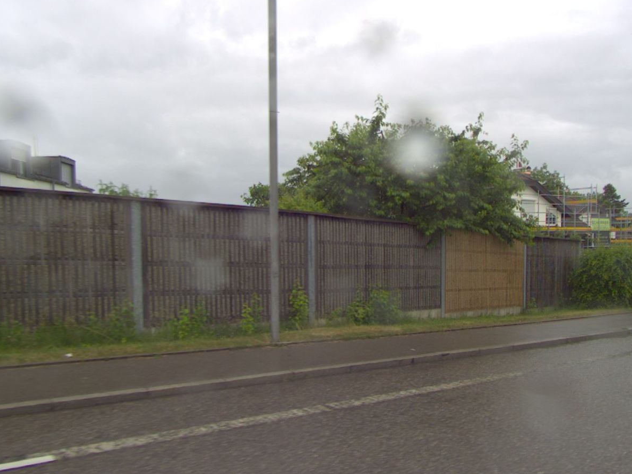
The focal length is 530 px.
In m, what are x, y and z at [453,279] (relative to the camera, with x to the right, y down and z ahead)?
(3.87, 1.17, 15.01)

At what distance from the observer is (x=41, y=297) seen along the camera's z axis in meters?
8.13

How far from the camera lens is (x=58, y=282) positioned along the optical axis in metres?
8.25

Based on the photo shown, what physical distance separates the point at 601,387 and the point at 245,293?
19.9 feet

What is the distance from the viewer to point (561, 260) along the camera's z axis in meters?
20.5

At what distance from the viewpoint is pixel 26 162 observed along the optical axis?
84.1 ft

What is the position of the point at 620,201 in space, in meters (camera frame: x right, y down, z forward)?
(33.74, -3.74, 60.21)

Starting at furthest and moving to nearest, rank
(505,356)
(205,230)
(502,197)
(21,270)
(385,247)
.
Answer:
(502,197)
(385,247)
(205,230)
(505,356)
(21,270)

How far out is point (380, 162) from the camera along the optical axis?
13.4 m

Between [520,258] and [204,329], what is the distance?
12486 millimetres

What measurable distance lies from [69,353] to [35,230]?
2.17 metres

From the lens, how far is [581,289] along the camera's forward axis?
1960cm

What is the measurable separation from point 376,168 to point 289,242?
3.48 meters

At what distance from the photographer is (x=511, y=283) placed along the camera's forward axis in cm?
1755

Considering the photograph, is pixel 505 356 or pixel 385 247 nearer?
pixel 505 356

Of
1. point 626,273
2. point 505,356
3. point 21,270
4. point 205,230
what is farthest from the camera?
point 626,273

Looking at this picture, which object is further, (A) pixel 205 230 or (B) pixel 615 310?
(B) pixel 615 310

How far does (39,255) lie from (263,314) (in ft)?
13.7

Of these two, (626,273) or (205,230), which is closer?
(205,230)

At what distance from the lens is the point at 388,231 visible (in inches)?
508

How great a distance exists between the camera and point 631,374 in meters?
7.64

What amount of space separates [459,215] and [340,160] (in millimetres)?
4419

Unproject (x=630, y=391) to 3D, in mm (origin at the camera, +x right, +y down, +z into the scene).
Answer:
(3845, 1823, 6530)
